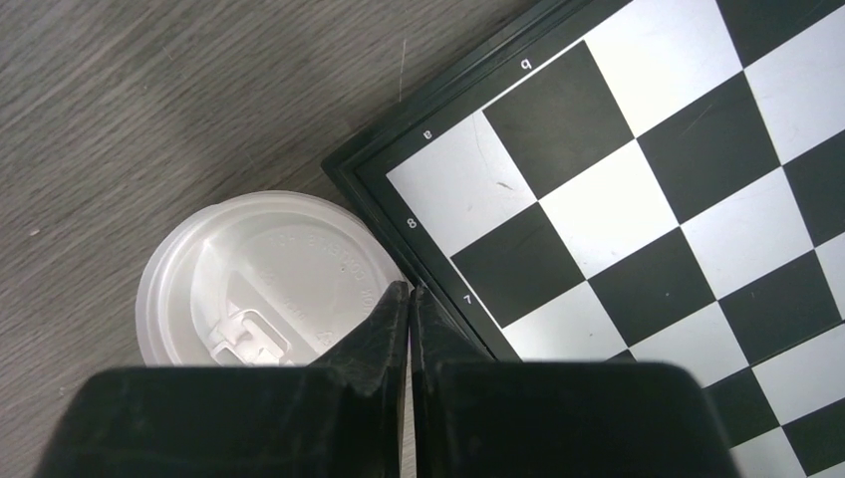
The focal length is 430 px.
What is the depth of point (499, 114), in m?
0.133
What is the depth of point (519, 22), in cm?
12.6
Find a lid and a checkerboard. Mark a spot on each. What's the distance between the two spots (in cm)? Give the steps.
Lid: pixel (271, 273), depth ≈ 15.8 cm
Checkerboard: pixel (623, 199), depth ≈ 14.2 cm
Offset in the image plane ≈ 12.4 cm
Depth offset = 15.8 - 14.2 = 1.6 cm
Distance = √(offset in the image plane² + depth offset²) = √(12.4² + 1.6²) = 12.5 cm
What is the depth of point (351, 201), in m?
0.141
